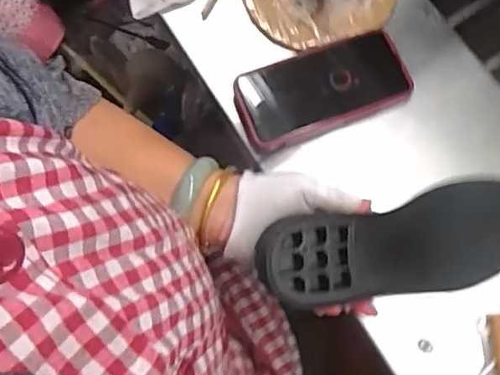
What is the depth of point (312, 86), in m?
0.51
